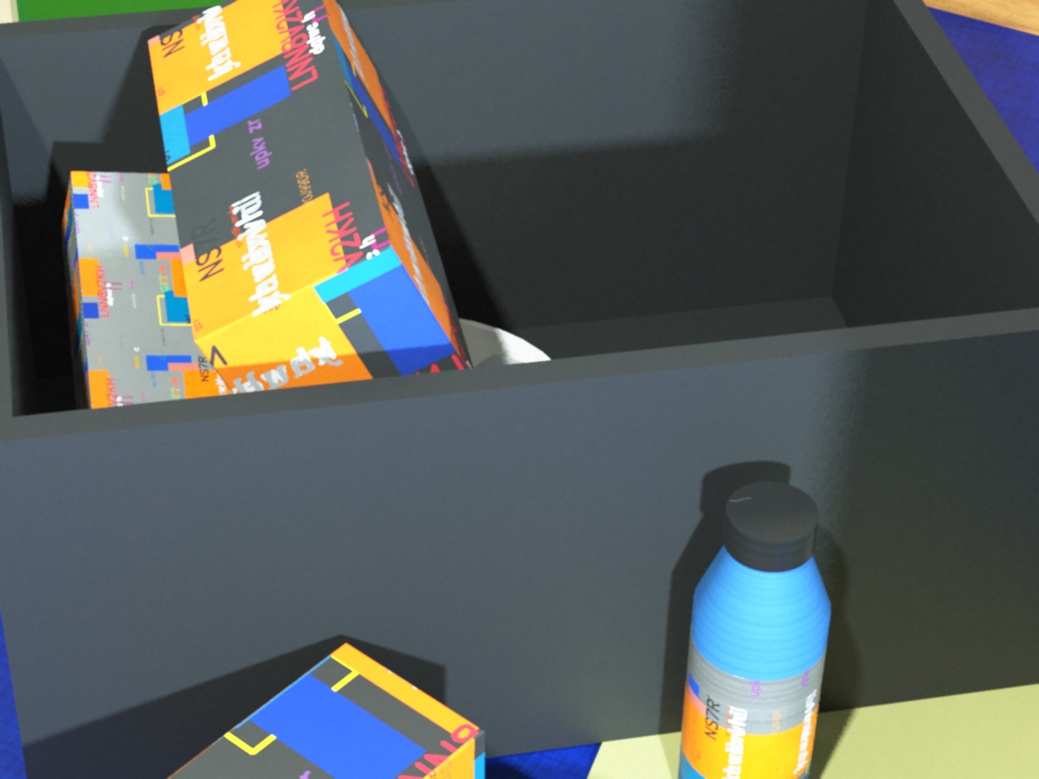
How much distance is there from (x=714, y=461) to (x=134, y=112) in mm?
303

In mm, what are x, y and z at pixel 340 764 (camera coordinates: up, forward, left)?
(-120, 768, 57)

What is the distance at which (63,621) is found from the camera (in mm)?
791

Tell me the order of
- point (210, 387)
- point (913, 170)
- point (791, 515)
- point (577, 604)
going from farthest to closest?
1. point (913, 170)
2. point (210, 387)
3. point (577, 604)
4. point (791, 515)

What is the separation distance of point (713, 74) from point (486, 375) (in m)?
0.283

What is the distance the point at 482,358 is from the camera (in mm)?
1008

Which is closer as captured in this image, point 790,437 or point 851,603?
point 790,437

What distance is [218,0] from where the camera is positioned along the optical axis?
2553 millimetres

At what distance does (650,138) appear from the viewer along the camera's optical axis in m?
1.022

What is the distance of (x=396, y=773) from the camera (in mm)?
765

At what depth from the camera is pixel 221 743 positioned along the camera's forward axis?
30.48 inches

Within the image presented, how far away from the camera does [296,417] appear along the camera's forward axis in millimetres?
758

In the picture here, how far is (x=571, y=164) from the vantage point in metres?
1.022

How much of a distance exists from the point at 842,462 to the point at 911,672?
113 millimetres

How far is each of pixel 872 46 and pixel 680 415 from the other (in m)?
0.277

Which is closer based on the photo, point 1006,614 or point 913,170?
point 1006,614

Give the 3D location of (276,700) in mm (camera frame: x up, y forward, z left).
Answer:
(-102, 790, 80)
